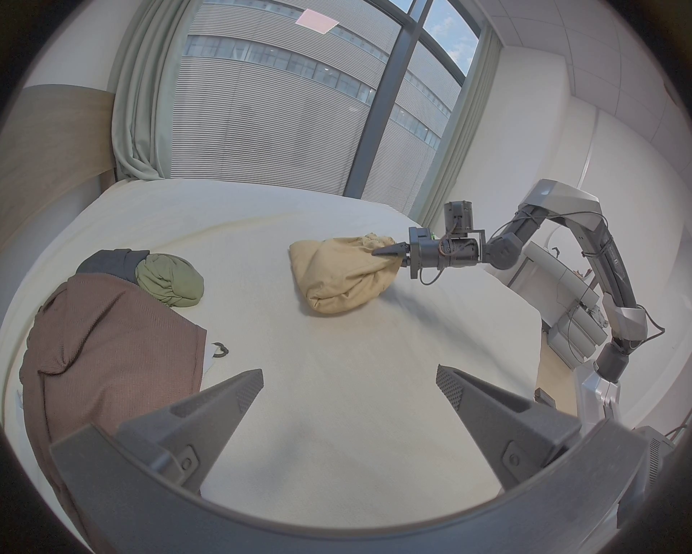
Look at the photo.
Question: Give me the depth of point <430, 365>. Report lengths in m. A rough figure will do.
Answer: 0.30 meters, roughly.

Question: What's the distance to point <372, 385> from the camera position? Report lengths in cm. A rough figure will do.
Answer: The camera is 24 centimeters from point <372, 385>.

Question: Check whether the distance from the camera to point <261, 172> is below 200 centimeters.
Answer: yes

